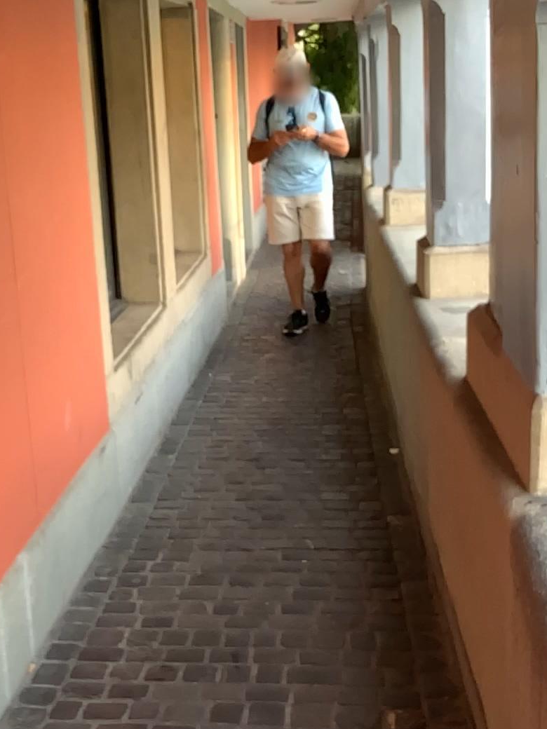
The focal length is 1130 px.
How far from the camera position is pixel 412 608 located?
3.18 metres

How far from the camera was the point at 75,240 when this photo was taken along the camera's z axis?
11.6 feet

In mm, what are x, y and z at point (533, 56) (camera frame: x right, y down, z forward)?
(437, -520, 1954)

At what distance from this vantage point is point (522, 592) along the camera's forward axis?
71.5 inches

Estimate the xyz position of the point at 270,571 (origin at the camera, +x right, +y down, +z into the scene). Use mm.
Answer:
(-10, 635, 3446)

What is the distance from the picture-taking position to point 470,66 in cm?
371

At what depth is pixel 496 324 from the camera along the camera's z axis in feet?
7.84

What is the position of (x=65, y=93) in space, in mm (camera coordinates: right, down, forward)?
(-611, -794, 3306)

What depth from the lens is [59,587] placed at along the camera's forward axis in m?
3.17

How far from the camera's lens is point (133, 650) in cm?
296

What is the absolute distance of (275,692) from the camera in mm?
2747

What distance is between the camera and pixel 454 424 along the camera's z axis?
9.25 ft
